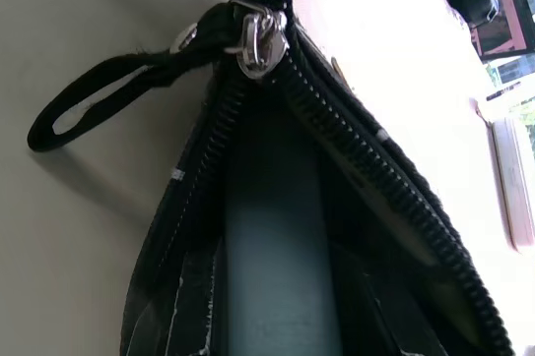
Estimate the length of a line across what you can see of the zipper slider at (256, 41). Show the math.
True size ≈ 1.3 cm
Endpoints: (252, 79), (261, 5)
Apparent size = √((261 - 252)² + (79 - 5)²) = 75 px
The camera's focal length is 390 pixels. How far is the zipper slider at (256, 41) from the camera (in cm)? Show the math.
Depth = focal length × true size / apparent size = 390 × 1.3 / 75 = 6.8 cm
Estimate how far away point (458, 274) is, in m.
0.07
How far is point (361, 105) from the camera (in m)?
0.07
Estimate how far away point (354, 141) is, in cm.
7.1
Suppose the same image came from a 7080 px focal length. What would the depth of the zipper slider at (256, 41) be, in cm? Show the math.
Depth = focal length × true size / apparent size = 7080 × 1.3 / 75 = 122.7 cm
